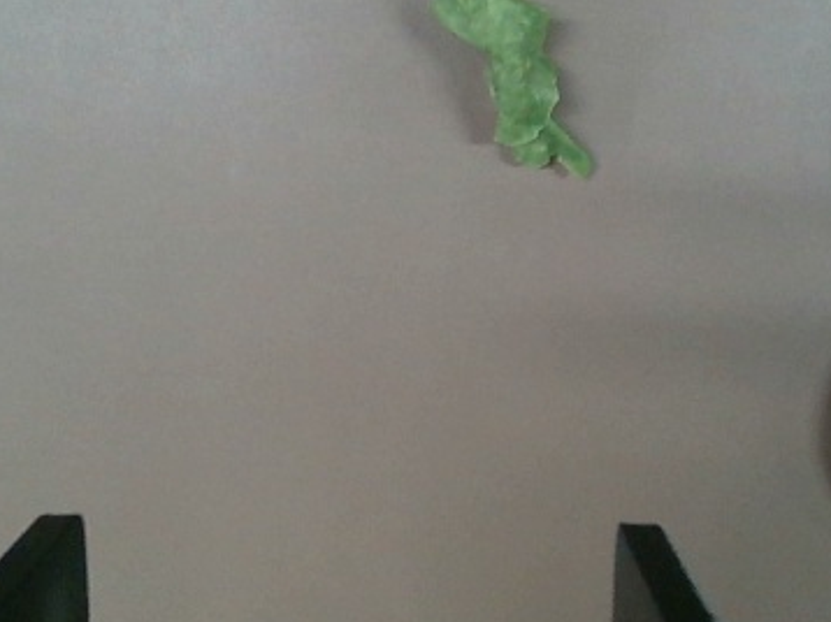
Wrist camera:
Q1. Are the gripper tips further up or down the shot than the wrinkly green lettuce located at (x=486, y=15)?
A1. Down

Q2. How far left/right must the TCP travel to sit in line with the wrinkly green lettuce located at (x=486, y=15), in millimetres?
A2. Right: 55 millimetres

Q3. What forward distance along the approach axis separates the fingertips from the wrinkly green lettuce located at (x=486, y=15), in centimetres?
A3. ~37.4 centimetres

